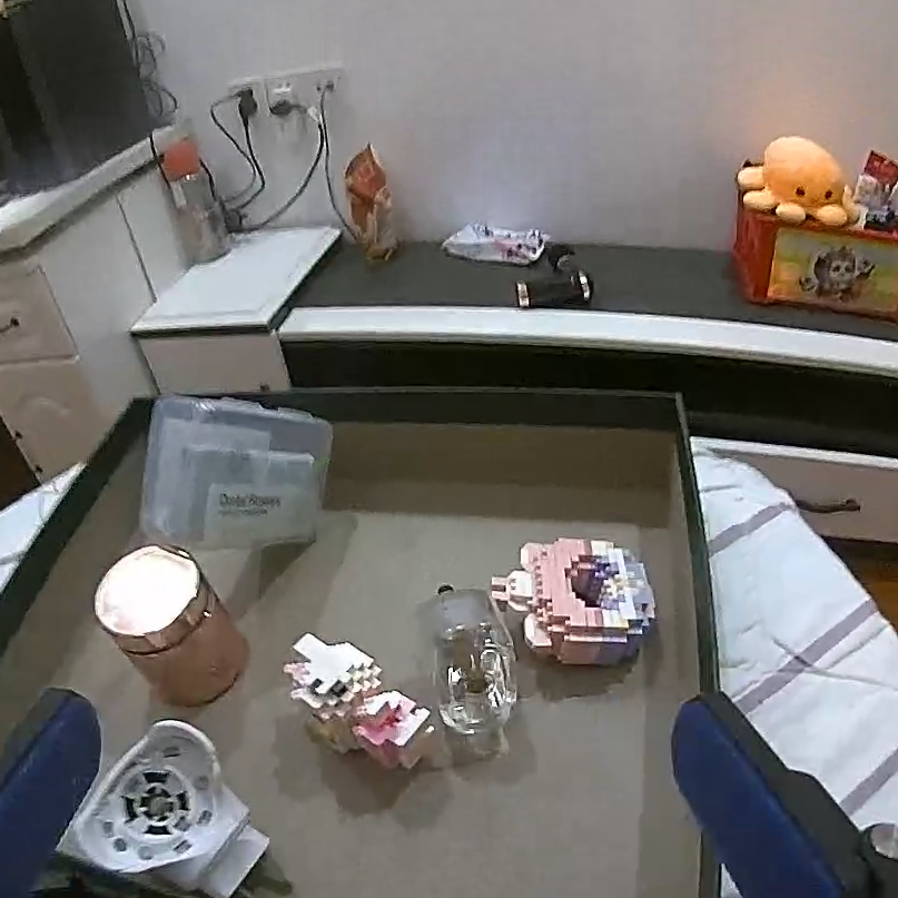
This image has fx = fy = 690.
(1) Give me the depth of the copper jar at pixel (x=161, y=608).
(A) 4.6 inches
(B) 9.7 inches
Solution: B
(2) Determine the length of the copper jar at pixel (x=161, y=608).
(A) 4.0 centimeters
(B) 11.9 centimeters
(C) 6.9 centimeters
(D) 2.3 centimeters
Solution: C
